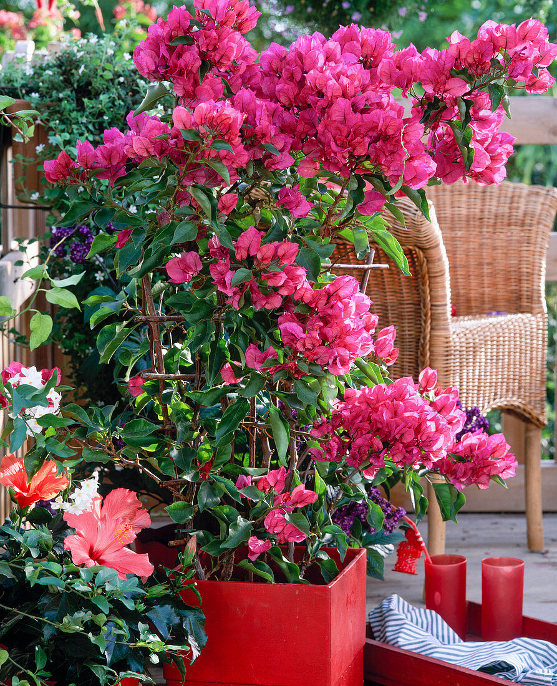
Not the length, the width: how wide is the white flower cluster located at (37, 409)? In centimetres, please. 8.3
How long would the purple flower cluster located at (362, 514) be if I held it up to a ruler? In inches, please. 5.0
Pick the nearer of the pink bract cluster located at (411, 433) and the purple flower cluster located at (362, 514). pink bract cluster
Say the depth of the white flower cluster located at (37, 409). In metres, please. 1.328
